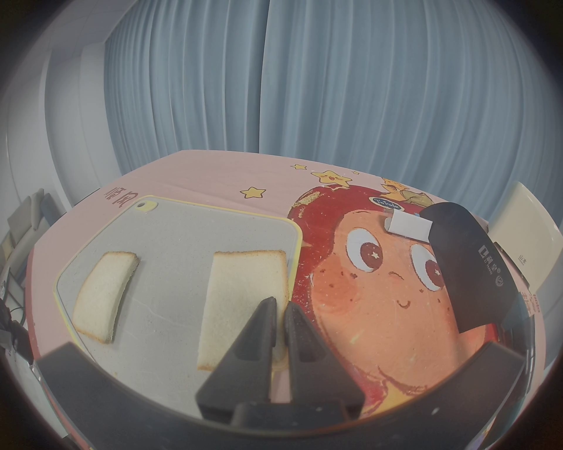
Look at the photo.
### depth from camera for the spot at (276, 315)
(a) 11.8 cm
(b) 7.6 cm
(b)

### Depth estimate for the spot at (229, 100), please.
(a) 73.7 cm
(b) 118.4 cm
(a)

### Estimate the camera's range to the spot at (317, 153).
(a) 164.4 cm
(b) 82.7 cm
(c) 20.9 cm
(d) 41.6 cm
(b)

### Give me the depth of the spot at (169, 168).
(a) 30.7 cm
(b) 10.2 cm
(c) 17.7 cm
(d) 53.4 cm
(a)

